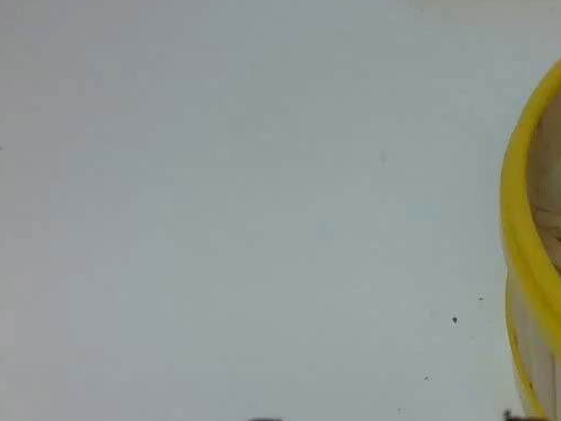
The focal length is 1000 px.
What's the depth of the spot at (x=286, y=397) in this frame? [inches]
Estimated at 11.9 in.
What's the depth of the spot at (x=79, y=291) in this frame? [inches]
Estimated at 14.0 in.
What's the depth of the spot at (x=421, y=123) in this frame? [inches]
Estimated at 15.7 in.
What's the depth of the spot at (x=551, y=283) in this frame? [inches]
Estimated at 8.8 in.
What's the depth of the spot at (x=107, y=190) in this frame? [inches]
Estimated at 15.7 in.
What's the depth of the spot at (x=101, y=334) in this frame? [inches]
Estimated at 13.3 in.
